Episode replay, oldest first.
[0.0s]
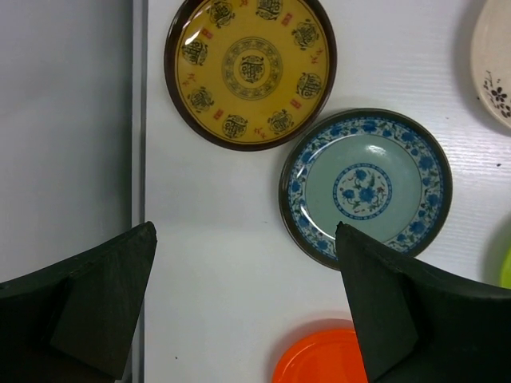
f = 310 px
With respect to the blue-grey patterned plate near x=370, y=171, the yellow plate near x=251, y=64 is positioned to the left in the frame.
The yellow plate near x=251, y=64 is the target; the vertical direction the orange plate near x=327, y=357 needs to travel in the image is up.
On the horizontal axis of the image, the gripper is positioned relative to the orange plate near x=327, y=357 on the left.
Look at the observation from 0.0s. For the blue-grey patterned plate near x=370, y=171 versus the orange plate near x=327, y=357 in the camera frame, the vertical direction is up.
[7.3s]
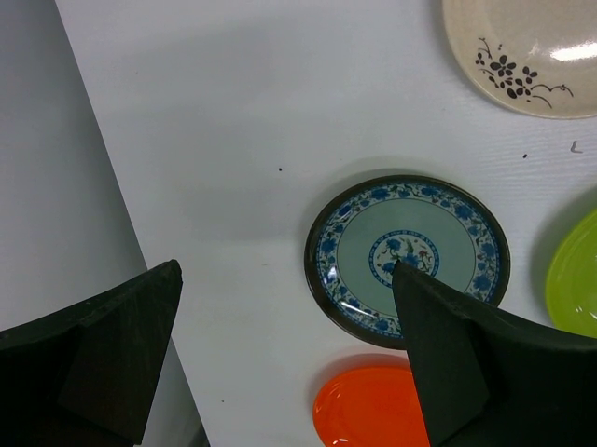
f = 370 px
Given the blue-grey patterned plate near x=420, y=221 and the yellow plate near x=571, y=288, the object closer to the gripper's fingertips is the blue-grey patterned plate.
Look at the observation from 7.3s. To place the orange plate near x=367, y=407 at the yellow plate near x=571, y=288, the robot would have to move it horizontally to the right in the image.
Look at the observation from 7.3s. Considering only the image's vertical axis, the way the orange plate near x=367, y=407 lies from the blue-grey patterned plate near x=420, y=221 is down.
